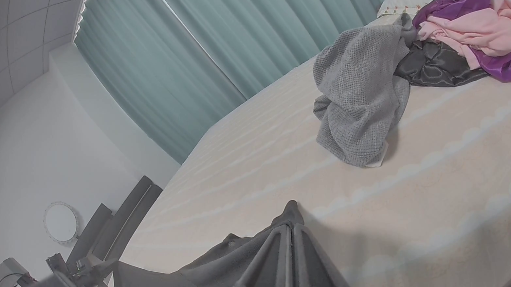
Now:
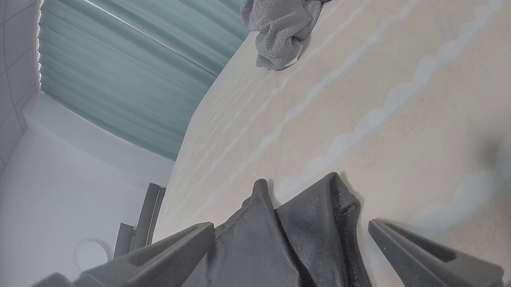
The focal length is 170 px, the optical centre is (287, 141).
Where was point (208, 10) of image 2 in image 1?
[257, 31]
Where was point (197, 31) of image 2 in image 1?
[241, 48]
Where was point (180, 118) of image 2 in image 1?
[196, 124]
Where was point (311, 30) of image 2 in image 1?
[398, 122]
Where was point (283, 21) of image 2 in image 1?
[380, 109]
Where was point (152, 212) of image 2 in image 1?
[136, 205]
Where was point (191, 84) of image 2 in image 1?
[218, 97]
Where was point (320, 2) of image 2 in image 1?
[409, 83]
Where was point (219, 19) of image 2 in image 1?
[266, 43]
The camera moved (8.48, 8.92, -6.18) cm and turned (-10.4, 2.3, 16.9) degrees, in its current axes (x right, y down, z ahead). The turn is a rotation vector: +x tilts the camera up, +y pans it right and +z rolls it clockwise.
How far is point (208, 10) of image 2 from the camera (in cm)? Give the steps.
In image 1: (257, 31)
Lens distortion: too large to triangulate
Depth: about 110.6 cm
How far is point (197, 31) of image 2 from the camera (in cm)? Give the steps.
In image 1: (241, 48)
Lens distortion: too large to triangulate
Depth: about 121.4 cm
